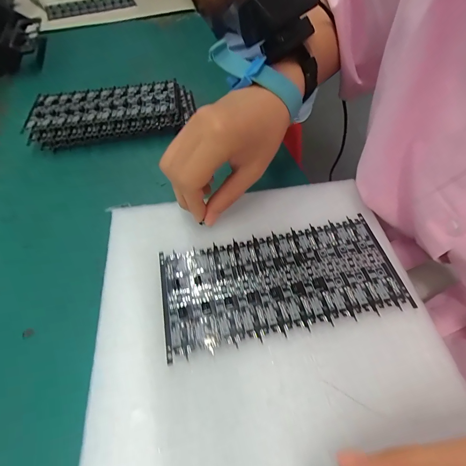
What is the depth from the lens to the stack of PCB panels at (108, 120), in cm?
34.3
